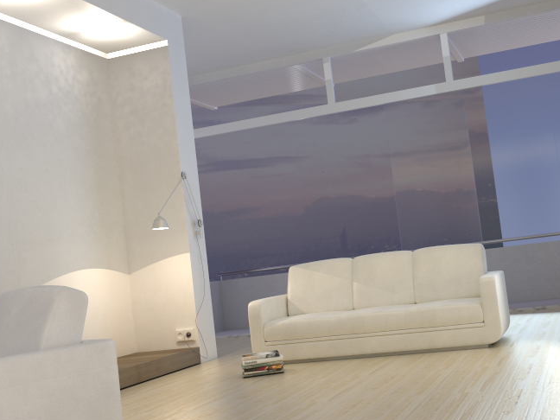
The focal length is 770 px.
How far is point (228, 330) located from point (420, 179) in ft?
12.5

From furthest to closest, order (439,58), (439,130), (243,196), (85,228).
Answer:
1. (243,196)
2. (439,58)
3. (439,130)
4. (85,228)

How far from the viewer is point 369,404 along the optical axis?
4234mm

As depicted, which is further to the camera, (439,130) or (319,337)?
(439,130)

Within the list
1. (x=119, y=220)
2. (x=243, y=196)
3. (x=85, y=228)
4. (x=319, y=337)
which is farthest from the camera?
(x=243, y=196)

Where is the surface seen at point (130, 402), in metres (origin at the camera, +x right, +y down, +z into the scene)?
(-1.06, 1.37, 5.53)

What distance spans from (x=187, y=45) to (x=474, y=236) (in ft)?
13.5

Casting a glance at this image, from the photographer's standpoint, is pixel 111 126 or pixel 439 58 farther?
pixel 439 58

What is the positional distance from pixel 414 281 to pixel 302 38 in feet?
12.6

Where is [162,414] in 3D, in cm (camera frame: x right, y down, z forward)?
(-73, 127, 483)

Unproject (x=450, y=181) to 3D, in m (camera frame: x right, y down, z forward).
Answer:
(2.08, -0.35, 9.25)

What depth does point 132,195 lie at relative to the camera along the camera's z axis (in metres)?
7.88

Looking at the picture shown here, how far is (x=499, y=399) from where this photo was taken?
12.8 feet

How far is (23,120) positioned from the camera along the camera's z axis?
6733 mm

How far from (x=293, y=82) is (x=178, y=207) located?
161 inches

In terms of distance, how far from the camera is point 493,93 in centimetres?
909

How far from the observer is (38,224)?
265 inches

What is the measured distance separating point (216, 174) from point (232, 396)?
30.9 feet

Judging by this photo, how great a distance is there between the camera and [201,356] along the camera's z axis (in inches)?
295

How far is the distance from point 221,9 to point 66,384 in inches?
220

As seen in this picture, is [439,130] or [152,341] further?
[439,130]

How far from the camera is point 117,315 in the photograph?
24.9 feet

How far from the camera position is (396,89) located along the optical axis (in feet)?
53.2
